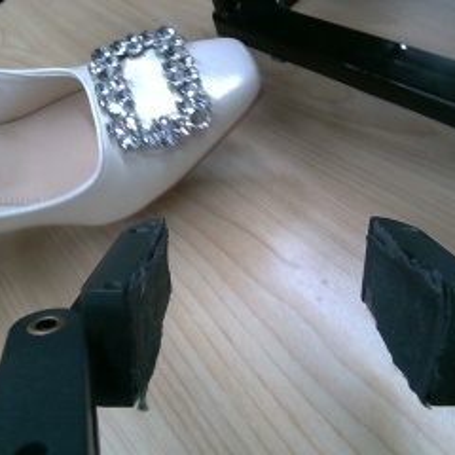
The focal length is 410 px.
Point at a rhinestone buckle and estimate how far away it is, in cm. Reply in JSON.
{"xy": [135, 133], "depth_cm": 16.2}
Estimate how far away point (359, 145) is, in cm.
20.5
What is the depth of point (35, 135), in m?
0.19
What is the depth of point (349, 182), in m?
0.20
